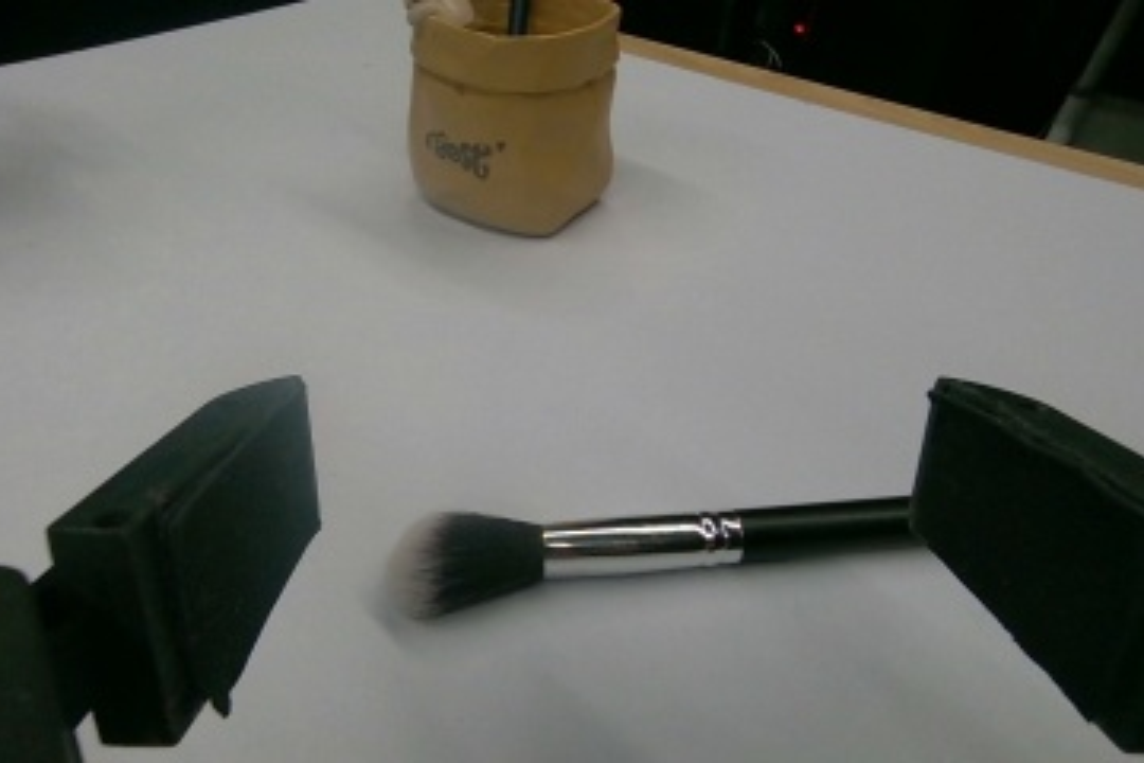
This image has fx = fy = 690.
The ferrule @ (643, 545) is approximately 1 centimeter in width.
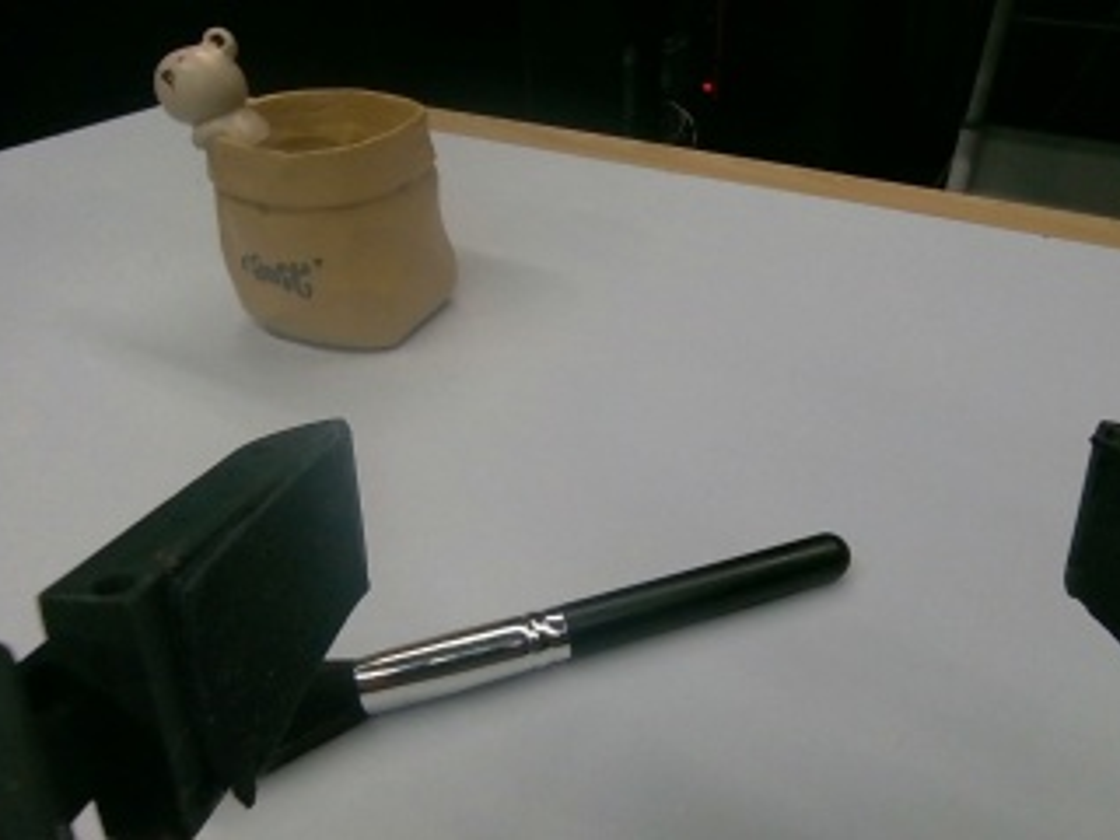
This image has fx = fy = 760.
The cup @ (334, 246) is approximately 8 centimeters in width.
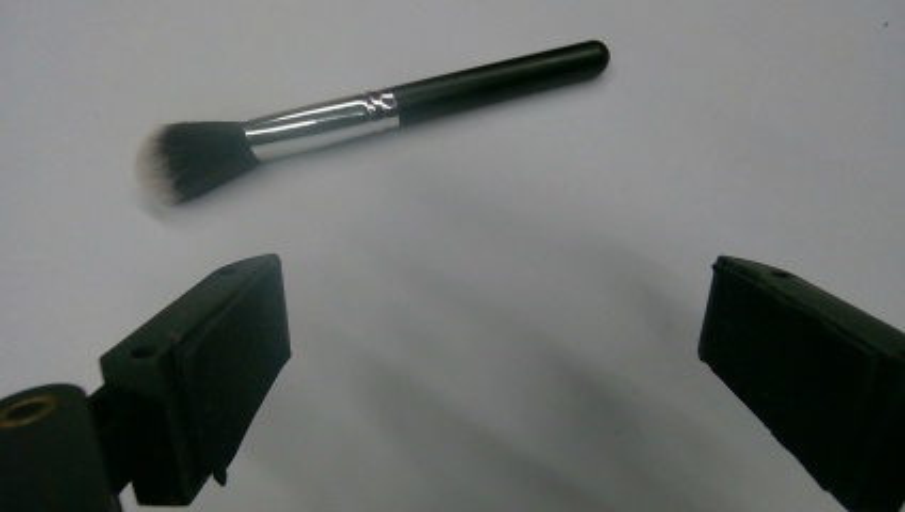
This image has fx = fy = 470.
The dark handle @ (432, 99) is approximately 1 centimeter in width.
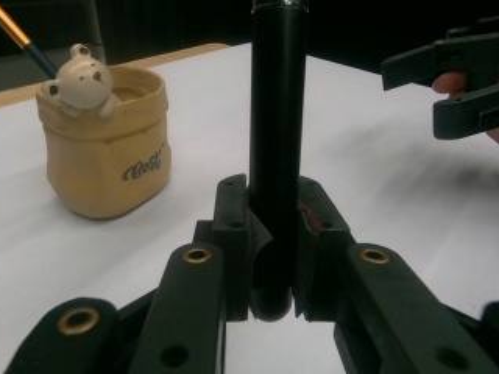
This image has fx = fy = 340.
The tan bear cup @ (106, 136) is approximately 7 centimeters in width.
